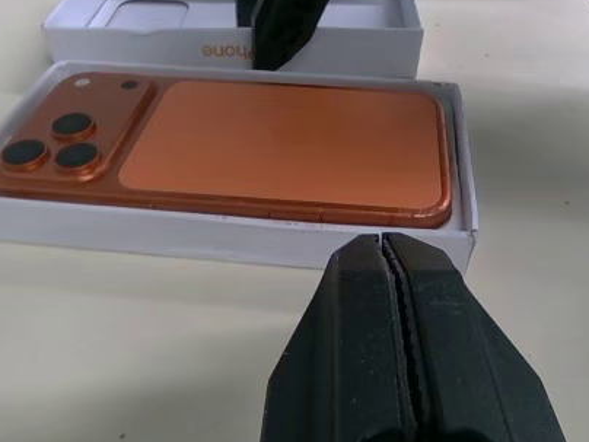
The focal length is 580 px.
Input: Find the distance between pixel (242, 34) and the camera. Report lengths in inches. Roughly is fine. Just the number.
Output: 10
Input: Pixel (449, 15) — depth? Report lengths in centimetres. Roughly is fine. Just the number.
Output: 34
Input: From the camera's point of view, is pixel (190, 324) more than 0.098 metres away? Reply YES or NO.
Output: YES.
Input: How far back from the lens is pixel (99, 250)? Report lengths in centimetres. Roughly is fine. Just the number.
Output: 20
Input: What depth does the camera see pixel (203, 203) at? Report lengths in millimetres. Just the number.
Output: 189
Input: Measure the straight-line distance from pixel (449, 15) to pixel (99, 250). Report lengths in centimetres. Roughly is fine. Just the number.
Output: 25
